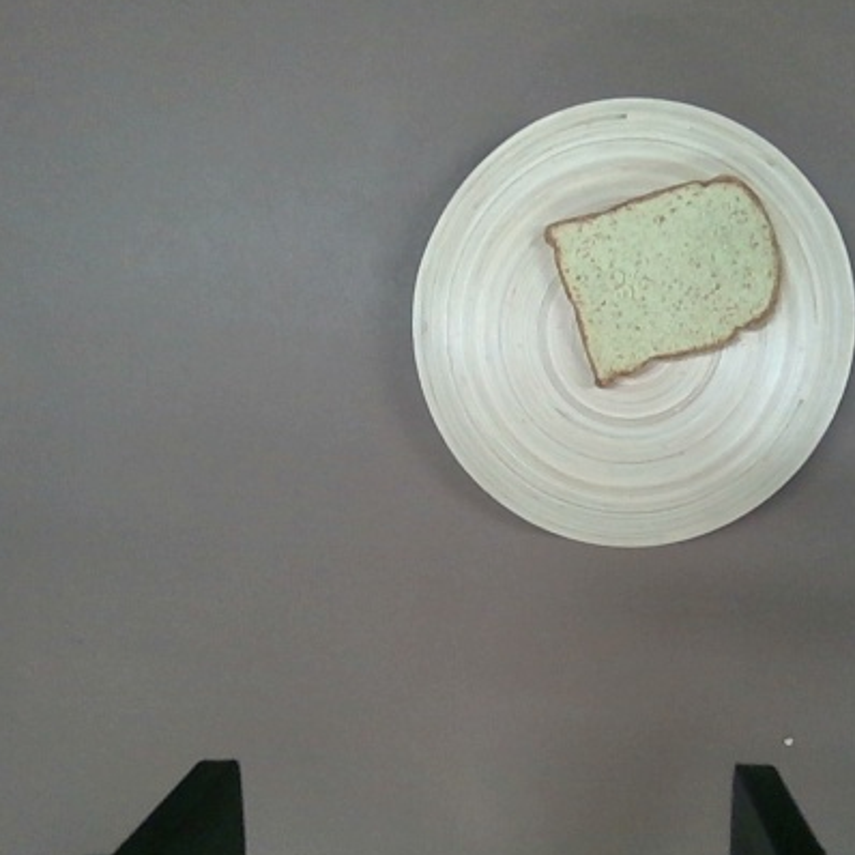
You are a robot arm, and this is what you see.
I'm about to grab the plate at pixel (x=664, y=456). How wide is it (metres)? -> About 0.306 m, judging by the image.
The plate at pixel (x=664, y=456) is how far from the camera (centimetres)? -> Maybe 60.8 cm.
